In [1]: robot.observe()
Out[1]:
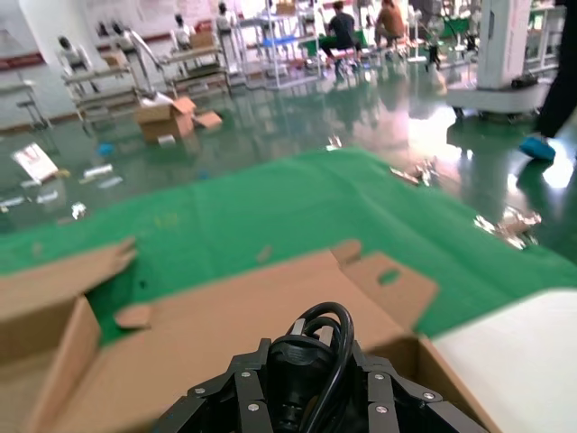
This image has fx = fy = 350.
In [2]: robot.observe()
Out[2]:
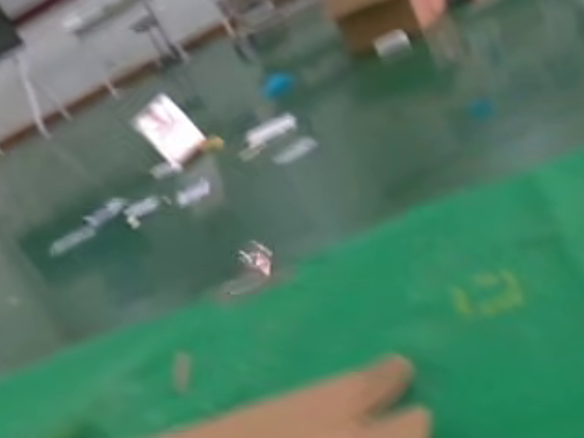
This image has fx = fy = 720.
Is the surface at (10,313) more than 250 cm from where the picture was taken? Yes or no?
Yes
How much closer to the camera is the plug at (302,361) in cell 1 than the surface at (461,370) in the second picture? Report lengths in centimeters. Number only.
26.5
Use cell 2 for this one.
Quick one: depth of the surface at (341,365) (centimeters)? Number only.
46.2
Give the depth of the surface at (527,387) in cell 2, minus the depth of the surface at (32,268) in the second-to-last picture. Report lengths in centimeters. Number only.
-20.7
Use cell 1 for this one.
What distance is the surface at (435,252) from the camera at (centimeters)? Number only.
43.8
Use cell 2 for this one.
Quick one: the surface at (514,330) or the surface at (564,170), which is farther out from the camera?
surface at (564,170)
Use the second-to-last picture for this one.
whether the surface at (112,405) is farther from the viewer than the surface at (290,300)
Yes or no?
No
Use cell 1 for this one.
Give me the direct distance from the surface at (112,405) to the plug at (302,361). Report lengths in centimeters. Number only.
21.5
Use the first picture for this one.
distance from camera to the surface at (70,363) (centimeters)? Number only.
31.1
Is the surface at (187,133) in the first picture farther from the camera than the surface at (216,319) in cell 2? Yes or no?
Yes
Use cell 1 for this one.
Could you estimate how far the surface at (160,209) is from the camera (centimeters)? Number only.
69.2
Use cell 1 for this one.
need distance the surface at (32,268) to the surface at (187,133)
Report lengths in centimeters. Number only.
386.7
